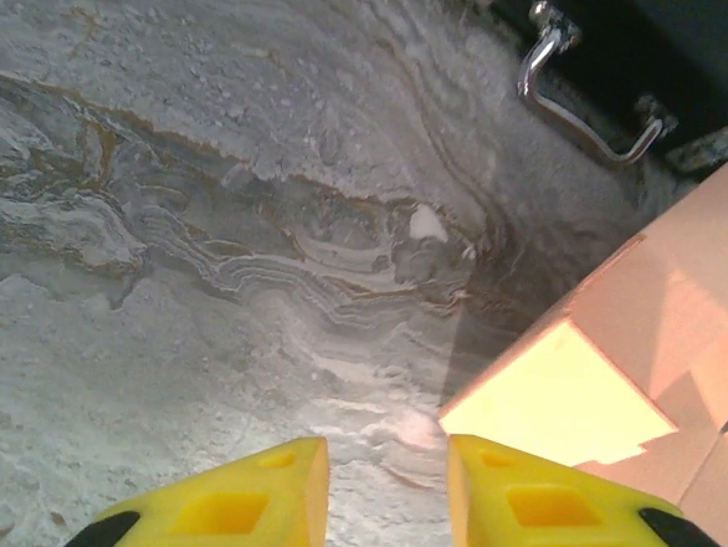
The distance from the camera to the spot at pixel (x=250, y=117) is 20 cm.
The estimated depth of the spot at pixel (x=67, y=387) from the camera is 15 cm.
The spot at pixel (x=157, y=478) appears at a camera distance of 15 cm.
Between the spot at pixel (x=257, y=199) and the spot at pixel (x=321, y=81), the distance is 7 cm.
